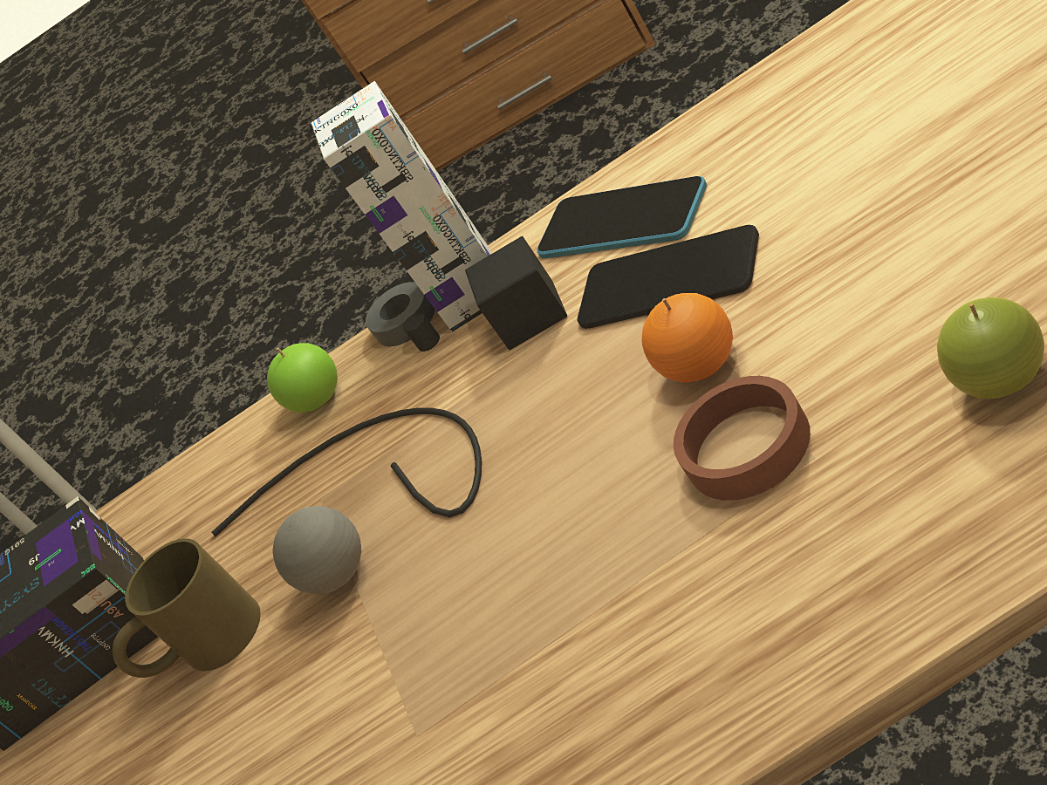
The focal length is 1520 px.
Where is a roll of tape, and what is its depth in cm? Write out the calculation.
Location: (756, 468)
Edges: (685, 472), (799, 404)
Size in pixels = sqrt((799 - 685)**2 + (472 - 404)**2) = 133 px
True size ~ 8.9 cm
Distance from the camera = focal length * true size / size in pixels = 1520 * 8.9 / 133 = 101.7 cm
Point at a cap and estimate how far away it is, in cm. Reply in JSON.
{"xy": [420, 331], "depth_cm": 131.5}
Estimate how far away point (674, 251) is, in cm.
123.5
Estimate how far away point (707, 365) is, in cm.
109.6
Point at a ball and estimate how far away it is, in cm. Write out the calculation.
Location: (317, 549)
Edges: (273, 549), (360, 549)
Size in pixels = 360 - 273 = 87 px
True size ~ 6.5 cm
Distance from the camera = focal length * true size / size in pixels = 1520 * 6.5 / 87 = 113.6 cm
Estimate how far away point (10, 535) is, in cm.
311.5
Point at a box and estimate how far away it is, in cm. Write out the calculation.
Location: (404, 200)
Edges: (338, 104), (481, 312)
Size in pixels = sqrt((481 - 338)**2 + (312 - 104)**2) = 252 px
True size ~ 21.5 cm
Distance from the camera = focal length * true size / size in pixels = 1520 * 21.5 / 252 = 129.7 cm
